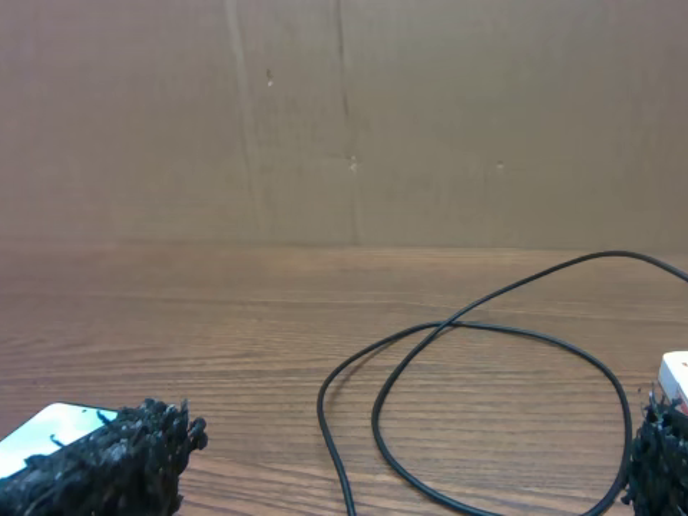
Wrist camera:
| fingertips → the phone at (65, 422) | 15.2 in |
